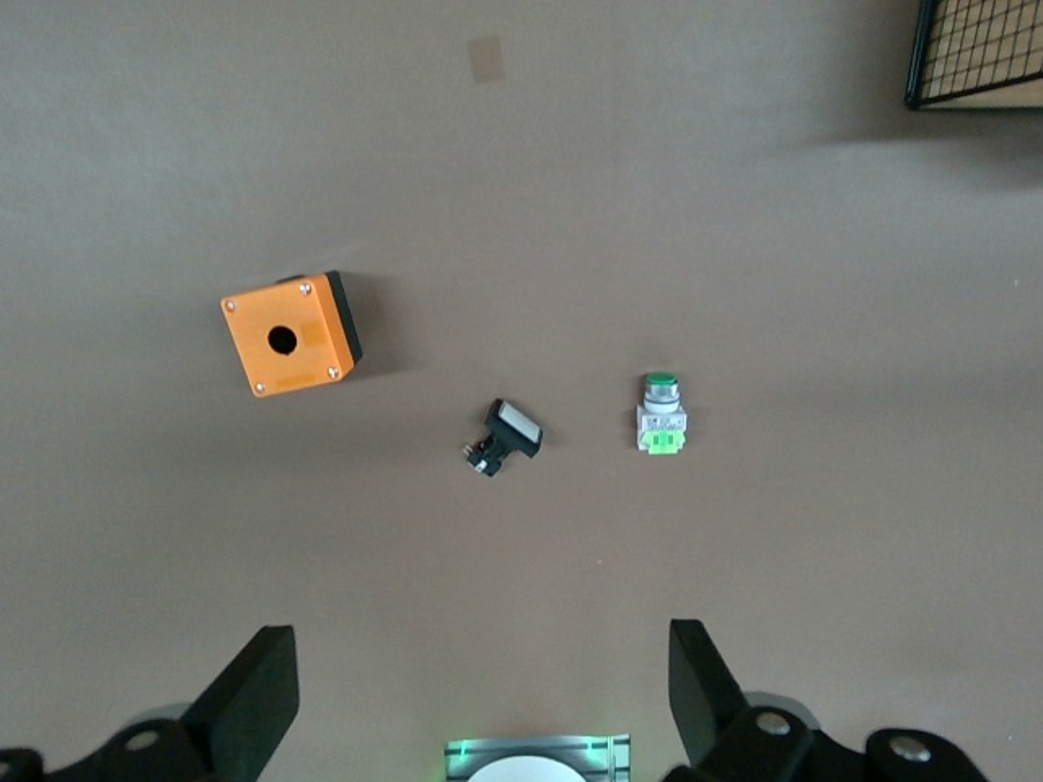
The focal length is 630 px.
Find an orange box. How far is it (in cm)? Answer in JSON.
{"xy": [295, 334], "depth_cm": 46.5}
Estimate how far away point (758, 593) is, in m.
0.600
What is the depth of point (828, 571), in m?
0.592
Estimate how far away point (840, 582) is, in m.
0.596
